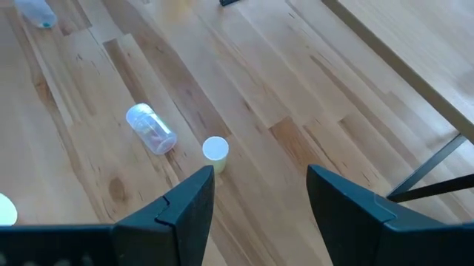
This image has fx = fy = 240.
EE-frame delta to the white cap @ (9, 214): left: 25.7 centimetres, down: 11.3 centimetres and forward: 11.0 centimetres
the small white-capped pink medicine bottle @ (150, 128) depth value: 28.3 centimetres
L/R of the small white-capped pink medicine bottle @ (150, 128) w.r.t. gripper: left
